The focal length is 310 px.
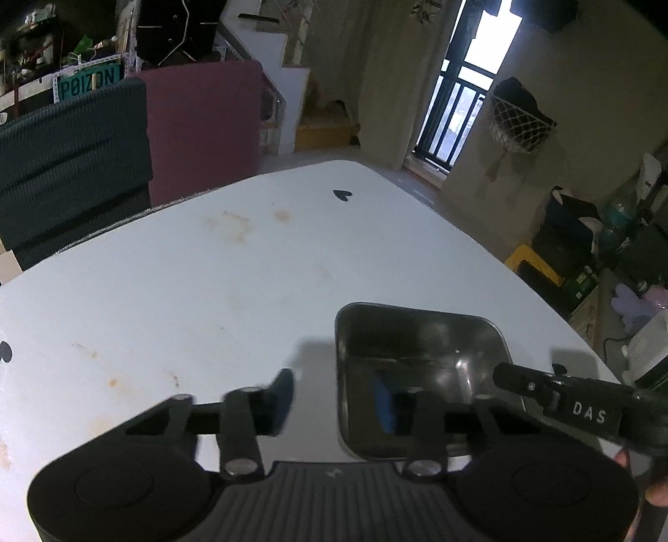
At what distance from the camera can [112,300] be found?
208 mm

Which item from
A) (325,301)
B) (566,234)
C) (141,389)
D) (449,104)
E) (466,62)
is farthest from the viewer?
(449,104)

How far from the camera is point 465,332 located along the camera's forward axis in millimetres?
225

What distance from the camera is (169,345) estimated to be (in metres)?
0.199

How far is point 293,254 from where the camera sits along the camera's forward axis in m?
0.285

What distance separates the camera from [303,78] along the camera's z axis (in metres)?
1.646

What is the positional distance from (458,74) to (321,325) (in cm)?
239.9

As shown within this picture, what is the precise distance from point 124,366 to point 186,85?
4.876 feet

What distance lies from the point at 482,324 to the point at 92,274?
334 millimetres

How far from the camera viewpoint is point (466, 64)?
1.574 m

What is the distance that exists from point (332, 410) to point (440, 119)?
2.467 meters

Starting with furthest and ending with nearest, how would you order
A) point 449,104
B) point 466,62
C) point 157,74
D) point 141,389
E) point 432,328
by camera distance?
point 449,104
point 466,62
point 157,74
point 432,328
point 141,389

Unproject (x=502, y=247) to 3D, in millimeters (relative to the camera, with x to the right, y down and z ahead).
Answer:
(1169, -393, 1892)

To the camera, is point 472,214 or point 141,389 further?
point 472,214

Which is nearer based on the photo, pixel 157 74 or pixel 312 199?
pixel 312 199

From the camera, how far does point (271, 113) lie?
1716 mm

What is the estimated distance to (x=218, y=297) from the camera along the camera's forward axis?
235 mm

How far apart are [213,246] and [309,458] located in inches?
7.98

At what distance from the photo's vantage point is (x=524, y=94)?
40.51 inches

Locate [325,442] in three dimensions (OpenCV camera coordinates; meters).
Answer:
(-0.005, 0.086, 0.181)

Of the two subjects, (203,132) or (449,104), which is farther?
(449,104)

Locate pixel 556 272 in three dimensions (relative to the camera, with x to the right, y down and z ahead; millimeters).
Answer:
(1244, -182, 1398)

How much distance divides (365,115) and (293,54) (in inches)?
36.67
